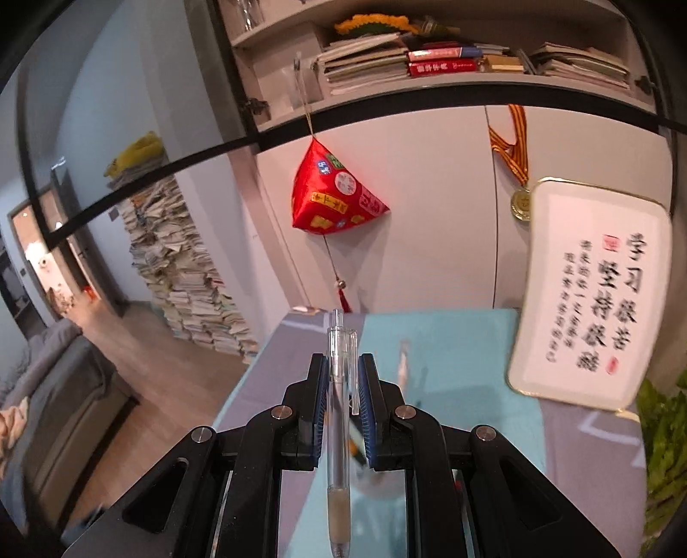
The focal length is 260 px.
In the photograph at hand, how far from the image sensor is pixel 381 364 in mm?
352

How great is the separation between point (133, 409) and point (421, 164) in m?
1.730

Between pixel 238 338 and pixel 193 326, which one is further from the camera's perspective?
pixel 193 326

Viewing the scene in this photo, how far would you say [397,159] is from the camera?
458 mm

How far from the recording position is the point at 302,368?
1.253 ft

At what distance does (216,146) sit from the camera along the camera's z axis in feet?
1.422

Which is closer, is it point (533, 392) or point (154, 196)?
point (533, 392)

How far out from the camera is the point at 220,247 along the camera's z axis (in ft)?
2.251

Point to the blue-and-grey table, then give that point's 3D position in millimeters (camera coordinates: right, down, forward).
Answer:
[451, 344], at (154, 71, 344)

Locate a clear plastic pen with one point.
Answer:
(339, 412)

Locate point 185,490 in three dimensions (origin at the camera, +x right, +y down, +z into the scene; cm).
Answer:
(-3.8, 4.8, 4.2)

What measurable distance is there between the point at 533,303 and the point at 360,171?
1.341 feet

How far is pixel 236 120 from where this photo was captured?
486 millimetres

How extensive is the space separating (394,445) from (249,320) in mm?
852

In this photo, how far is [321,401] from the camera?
0.290ft

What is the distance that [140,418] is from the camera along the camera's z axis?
99.9 centimetres

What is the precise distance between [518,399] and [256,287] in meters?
0.681

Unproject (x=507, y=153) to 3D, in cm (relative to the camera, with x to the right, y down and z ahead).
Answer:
(30.5, -25.8, 36.5)

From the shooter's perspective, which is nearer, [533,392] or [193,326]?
[533,392]
